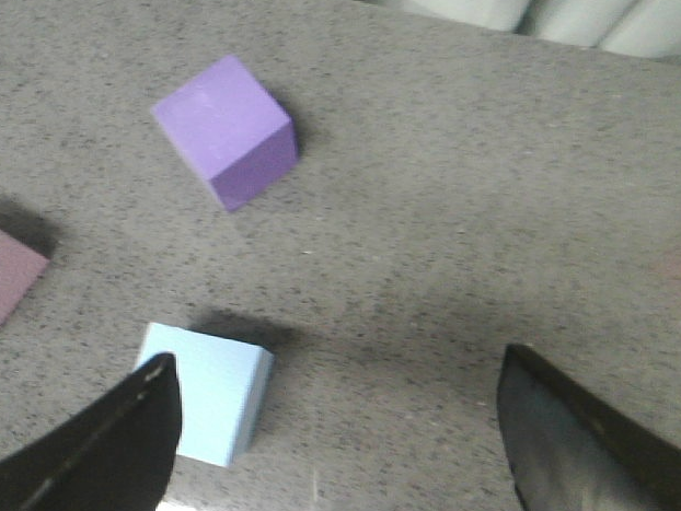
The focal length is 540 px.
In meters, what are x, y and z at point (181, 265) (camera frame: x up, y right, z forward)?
(-0.006, -0.104, 0.352)

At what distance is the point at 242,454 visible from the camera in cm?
32.4

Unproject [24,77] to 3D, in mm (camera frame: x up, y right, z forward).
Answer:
(128, -226, 385)

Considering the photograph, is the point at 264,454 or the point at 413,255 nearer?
the point at 264,454

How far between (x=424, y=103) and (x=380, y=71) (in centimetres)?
4.0

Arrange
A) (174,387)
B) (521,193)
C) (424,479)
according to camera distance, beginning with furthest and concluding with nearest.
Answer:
1. (521,193)
2. (424,479)
3. (174,387)

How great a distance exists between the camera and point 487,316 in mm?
347

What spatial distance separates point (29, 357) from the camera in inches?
13.21

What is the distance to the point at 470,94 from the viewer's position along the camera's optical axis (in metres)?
0.39

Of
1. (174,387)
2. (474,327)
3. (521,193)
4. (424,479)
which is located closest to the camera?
(174,387)

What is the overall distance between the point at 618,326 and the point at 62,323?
35.0 cm

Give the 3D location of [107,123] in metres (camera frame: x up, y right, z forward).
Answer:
(0.093, -0.163, 0.377)

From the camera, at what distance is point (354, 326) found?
344 millimetres

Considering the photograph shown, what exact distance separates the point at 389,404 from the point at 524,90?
241 mm

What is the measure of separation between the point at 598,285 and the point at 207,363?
25.0cm

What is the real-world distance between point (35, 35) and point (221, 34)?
0.446 feet

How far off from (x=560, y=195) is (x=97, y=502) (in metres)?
0.35

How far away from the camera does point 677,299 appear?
0.35m

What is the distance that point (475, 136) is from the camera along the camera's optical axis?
1.244ft

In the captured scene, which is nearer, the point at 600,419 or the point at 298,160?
the point at 600,419

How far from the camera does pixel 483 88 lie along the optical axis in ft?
1.27

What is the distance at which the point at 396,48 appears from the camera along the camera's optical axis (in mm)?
396

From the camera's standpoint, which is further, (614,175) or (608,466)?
(614,175)
